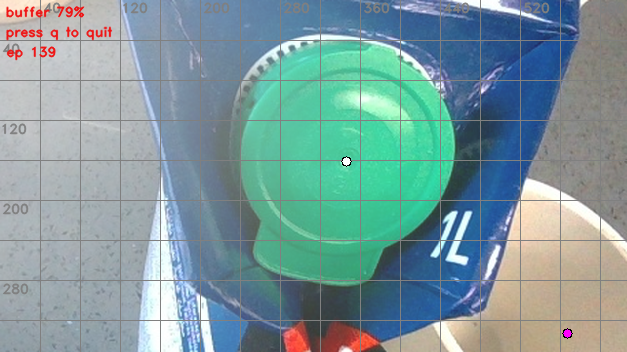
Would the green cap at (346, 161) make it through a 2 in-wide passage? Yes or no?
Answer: Yes.
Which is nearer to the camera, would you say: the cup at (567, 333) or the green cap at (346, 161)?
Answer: green cap
